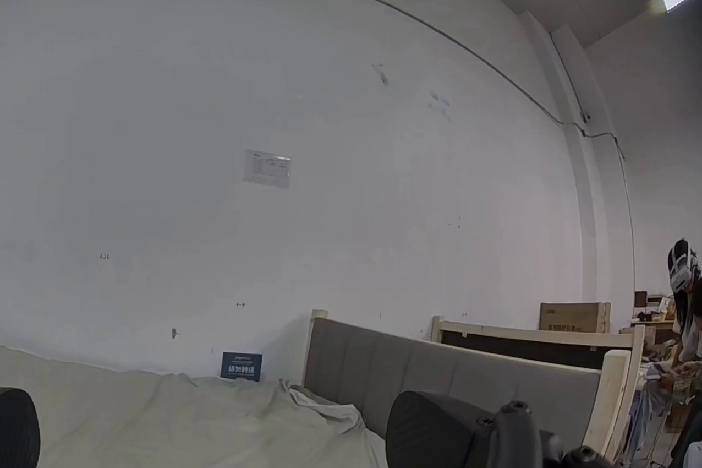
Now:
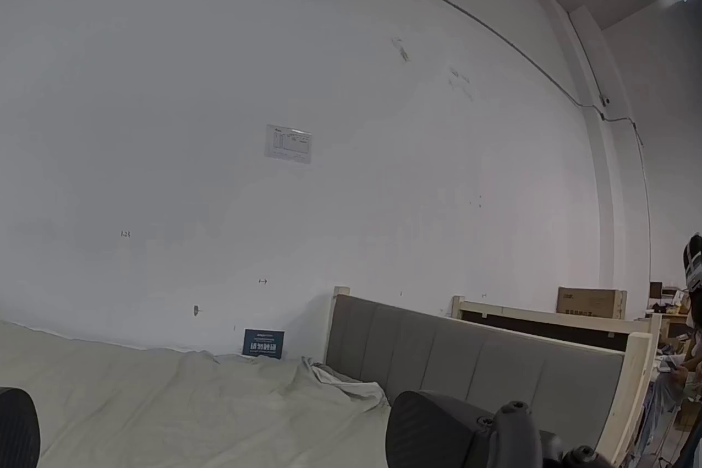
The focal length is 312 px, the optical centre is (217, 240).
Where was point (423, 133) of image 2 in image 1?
[401, 157]
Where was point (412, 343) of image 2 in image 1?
[387, 366]
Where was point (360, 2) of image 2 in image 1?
[342, 27]
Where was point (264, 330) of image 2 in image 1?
[242, 353]
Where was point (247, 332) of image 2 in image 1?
[225, 355]
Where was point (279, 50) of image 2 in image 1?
[260, 76]
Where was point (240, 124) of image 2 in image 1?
[220, 149]
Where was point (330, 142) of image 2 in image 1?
[308, 167]
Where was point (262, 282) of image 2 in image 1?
[239, 306]
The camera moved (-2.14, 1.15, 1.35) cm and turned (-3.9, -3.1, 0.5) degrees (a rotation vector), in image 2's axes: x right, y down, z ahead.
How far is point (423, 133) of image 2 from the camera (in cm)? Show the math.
In image 1: (401, 157)
Lens distortion: too large to triangulate
Estimated depth ≈ 147.1 cm
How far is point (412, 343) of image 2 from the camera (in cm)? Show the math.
In image 1: (387, 366)
Lens distortion: too large to triangulate
Estimated depth ≈ 69.6 cm
